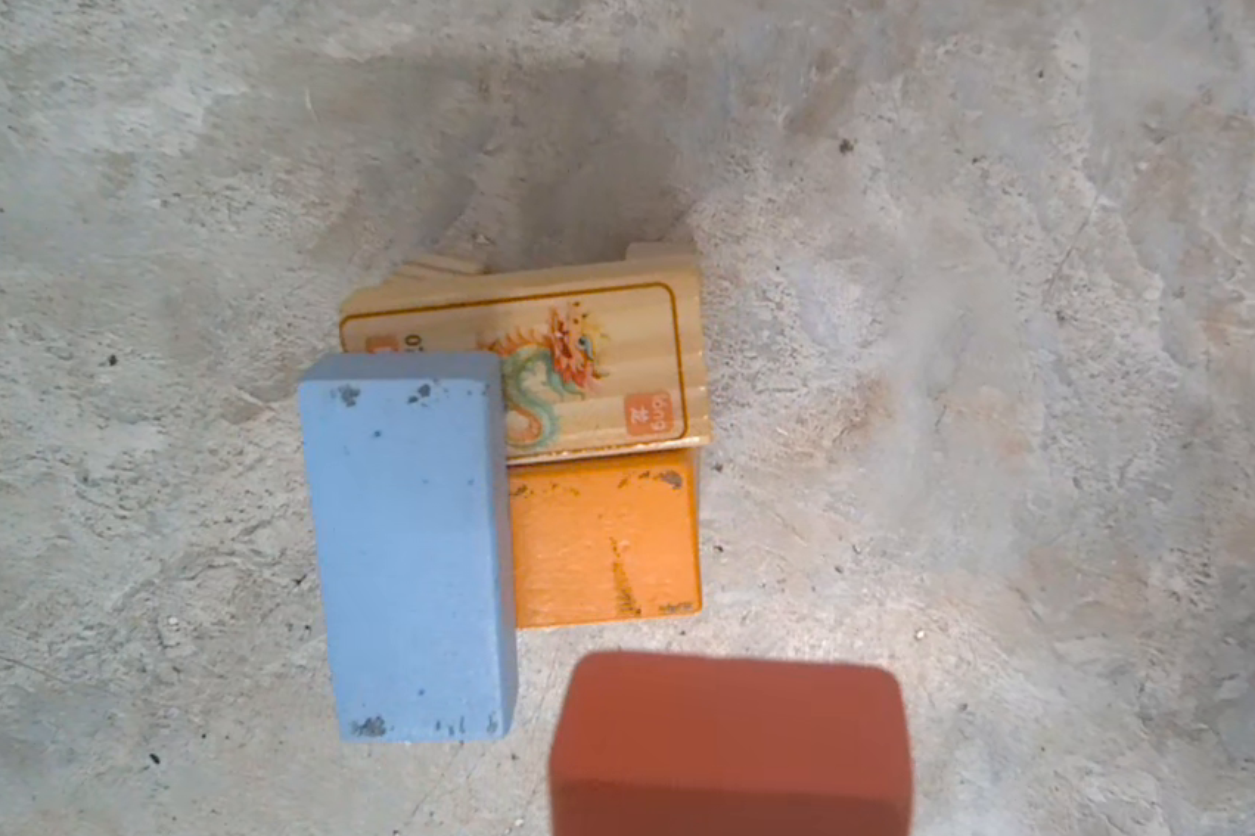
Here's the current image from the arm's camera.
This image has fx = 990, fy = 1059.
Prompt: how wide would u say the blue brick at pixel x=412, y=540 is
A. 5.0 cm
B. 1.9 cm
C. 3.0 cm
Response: C

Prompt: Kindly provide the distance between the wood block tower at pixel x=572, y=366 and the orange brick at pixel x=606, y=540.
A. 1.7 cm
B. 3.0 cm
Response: B

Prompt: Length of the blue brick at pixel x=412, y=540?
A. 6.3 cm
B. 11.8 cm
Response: A

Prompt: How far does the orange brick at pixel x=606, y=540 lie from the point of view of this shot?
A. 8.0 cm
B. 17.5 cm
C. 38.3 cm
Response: B

